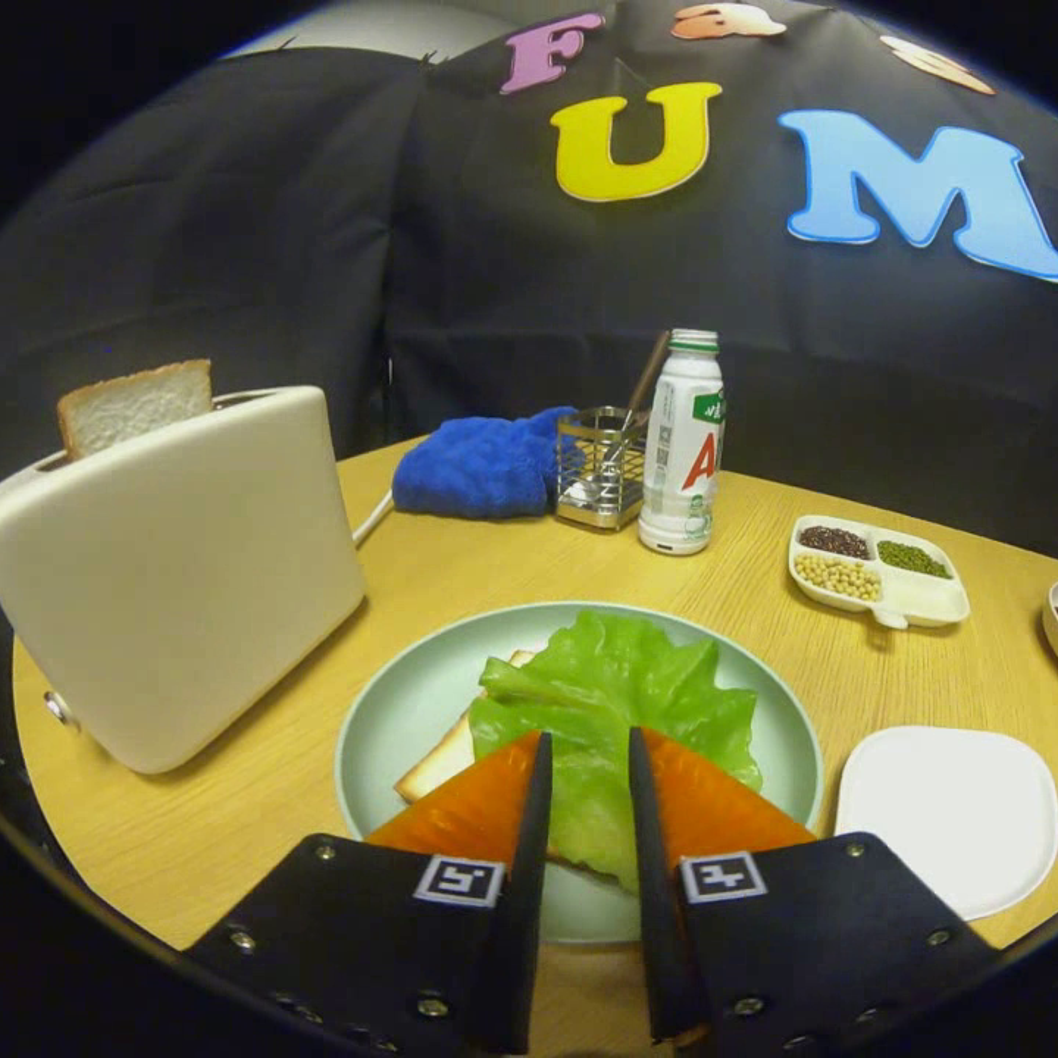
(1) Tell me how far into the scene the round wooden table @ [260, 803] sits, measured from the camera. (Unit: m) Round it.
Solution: It's roughly 0.16 metres from the lens.
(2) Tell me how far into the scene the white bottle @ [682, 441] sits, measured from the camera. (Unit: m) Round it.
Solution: It's roughly 0.36 metres from the lens.
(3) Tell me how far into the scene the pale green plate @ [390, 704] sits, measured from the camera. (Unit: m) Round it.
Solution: It's roughly 0.20 metres from the lens.
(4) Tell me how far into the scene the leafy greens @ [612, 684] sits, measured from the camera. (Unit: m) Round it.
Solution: It's roughly 0.20 metres from the lens.
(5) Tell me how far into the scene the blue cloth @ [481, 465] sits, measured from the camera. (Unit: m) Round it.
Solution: It's roughly 0.46 metres from the lens.
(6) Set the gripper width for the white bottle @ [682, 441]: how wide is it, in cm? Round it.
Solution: About 6 centimetres.
